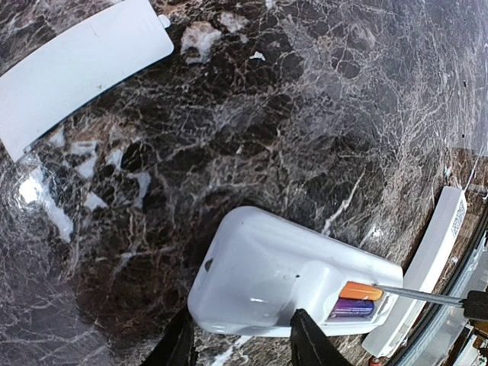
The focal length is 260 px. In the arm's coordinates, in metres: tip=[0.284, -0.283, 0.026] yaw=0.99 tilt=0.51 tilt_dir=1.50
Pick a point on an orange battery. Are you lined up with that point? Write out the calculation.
Orange battery: at (358, 291)
Where the gripper would land: (243, 322)
Gap right in the image ≈ 0.057 m
Gap up in the image ≈ -0.001 m
Image right, in the arm's axes = (cos(yaw), sin(yaw)) = (cos(0.99), sin(0.99)) = (0.549, 0.836)
Image up, in the arm's axes = (-sin(yaw), cos(yaw)) = (-0.836, 0.549)
Move = gap right × image right + gap up × image up = 0.057 × (0.549, 0.836) + (-0.001) × (-0.836, 0.549) = (0.032, 0.047) m
New position = tip + move = (0.284, -0.283) + (0.032, 0.047) = (0.316, -0.236) m
Length of the move = √(0.032² + 0.047²) = 0.057 m
Lined up (within 0.02 m)? 0.057 ≥ 0.02, so no
